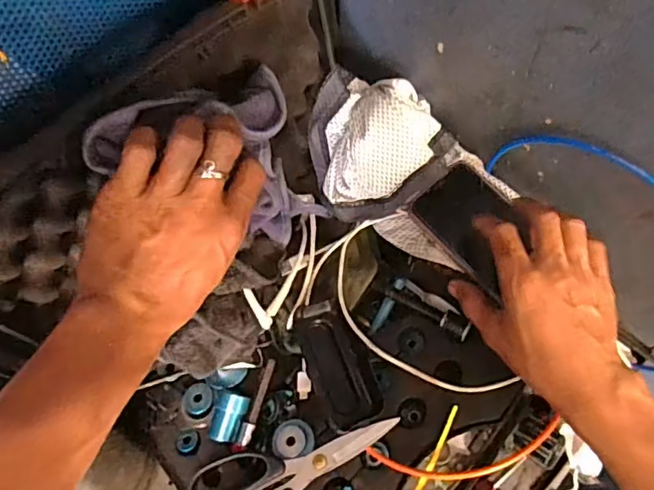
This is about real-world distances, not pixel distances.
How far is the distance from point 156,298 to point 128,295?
17 mm

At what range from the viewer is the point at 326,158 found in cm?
51.2

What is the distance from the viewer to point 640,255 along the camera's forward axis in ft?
1.424

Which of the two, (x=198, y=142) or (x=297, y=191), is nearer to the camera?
(x=198, y=142)

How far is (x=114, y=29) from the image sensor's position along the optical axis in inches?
15.48

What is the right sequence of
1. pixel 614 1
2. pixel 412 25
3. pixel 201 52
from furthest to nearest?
pixel 412 25
pixel 201 52
pixel 614 1

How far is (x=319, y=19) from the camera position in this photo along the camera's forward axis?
1.456 ft

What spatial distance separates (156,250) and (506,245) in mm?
243

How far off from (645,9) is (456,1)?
0.142 metres

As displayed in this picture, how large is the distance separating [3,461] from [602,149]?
1.279 feet

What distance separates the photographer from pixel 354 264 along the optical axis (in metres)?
0.522

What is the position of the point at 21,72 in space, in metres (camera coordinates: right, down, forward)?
(-0.195, -0.112, 0.368)

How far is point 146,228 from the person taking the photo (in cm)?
33.8

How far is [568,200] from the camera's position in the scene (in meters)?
0.452

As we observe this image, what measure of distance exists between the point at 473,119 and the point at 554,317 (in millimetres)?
192

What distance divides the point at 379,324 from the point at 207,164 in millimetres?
258

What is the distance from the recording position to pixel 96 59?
0.396 metres

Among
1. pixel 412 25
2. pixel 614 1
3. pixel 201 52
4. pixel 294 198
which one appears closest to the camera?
pixel 614 1

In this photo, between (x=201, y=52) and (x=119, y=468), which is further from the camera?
(x=119, y=468)

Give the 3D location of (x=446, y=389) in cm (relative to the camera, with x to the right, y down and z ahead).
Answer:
(10.0, 12.0, 45.4)

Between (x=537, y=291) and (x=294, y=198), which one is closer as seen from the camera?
(x=537, y=291)

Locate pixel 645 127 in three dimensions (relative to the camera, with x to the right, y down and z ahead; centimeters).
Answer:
(20.7, -7.6, 33.8)

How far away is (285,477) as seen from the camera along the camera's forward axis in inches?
18.16
